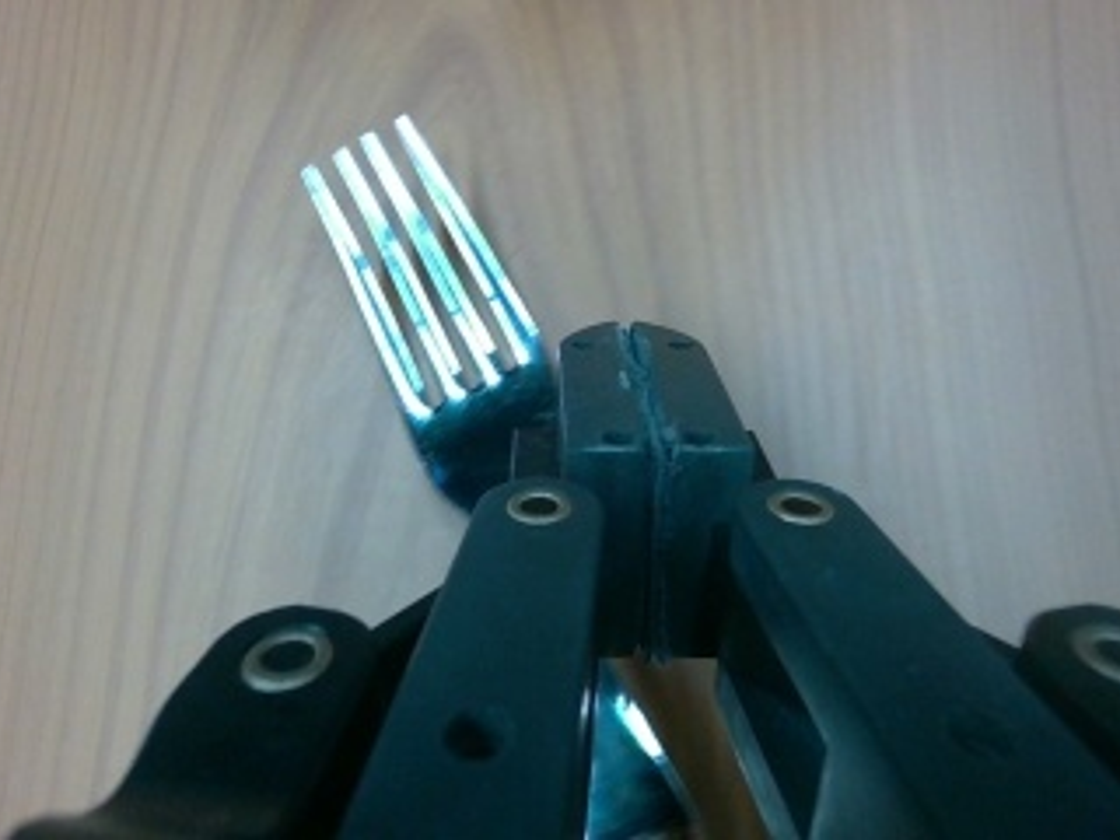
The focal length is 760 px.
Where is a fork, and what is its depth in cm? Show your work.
Pixel: (474, 383)
Edge pixels: (373, 339), (508, 281)
Span in the image = √((508 − 373)² + (339 − 281)²) = 147 px
Actual span ≈ 2.4 cm
Depth = focal length × actual span ÷ span in the image = 760 × 2.4 ÷ 147 = 12.4 cm
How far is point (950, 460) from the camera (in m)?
0.102
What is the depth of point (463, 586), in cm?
6.5
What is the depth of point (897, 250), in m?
0.111
